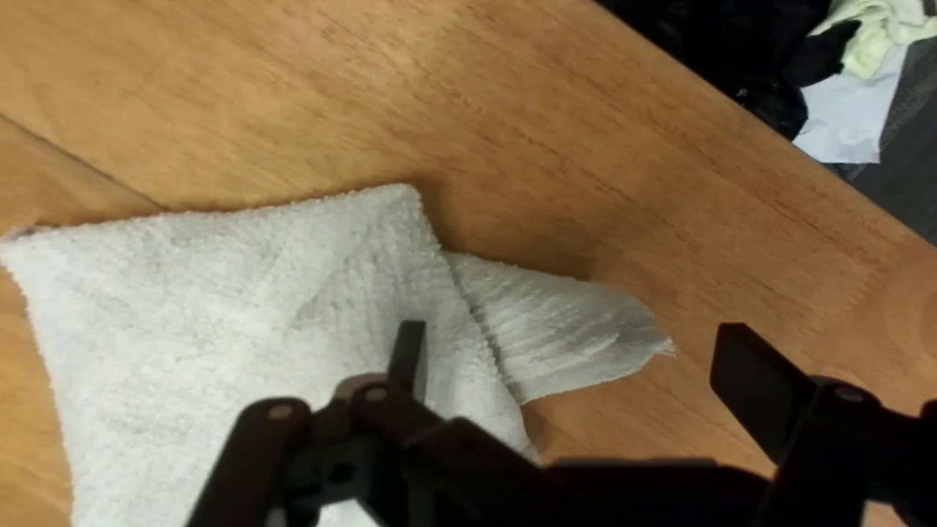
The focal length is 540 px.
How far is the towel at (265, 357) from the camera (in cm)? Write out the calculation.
Actual size ≈ 22.0 cm
Edges: (51, 384), (648, 311)
Size in pixels = sqrt((648 - 51)^2 + (384 - 311)^2) = 601 px
Depth = focal length * actual size / size in pixels = 540 * 22.0 / 601 = 19.8 cm
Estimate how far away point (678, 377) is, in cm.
22.4
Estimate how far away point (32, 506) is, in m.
0.247
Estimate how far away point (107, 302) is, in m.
0.187
